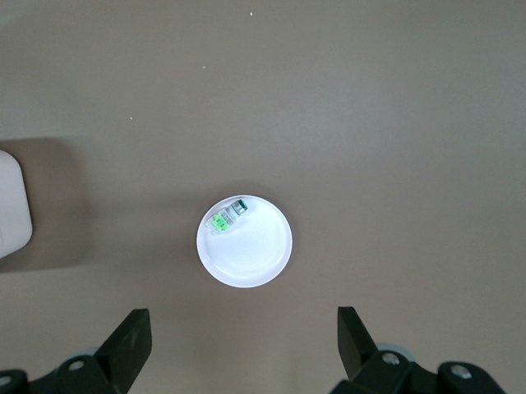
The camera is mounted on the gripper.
the depth at the switch? Use cm. Leave out the unit.
=> 59.7
Straight-line distance, the box at pixel (12, 205) to the switch at pixel (221, 219)? Use cm. Leave out the unit.
=> 37.2
The plate width? Use cm. Leave out the unit.
=> 18.5
i need the depth for the box
Use cm. Leave out the unit.
=> 56.3
